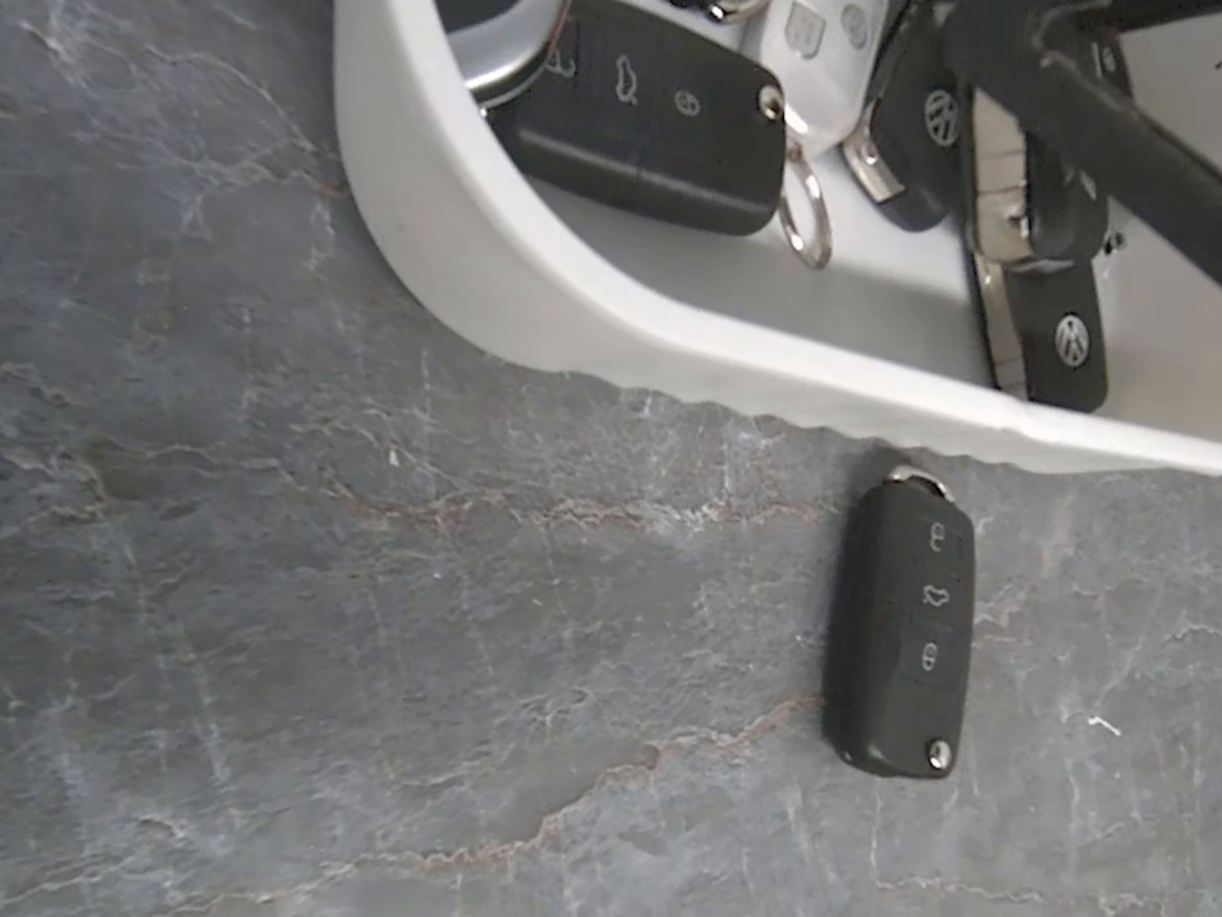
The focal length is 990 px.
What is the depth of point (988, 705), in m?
0.263
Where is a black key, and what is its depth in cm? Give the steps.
Position in the image: (895, 678)
Opposite edges: (887, 775), (916, 470)
Span in the image = √((916 - 887)² + (775 - 470)²) = 306 px
Physical span ≈ 6.8 cm
Depth = focal length × physical span / span in the image = 990 × 6.8 / 306 = 22.0 cm
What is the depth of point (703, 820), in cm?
21.6
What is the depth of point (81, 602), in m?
0.157
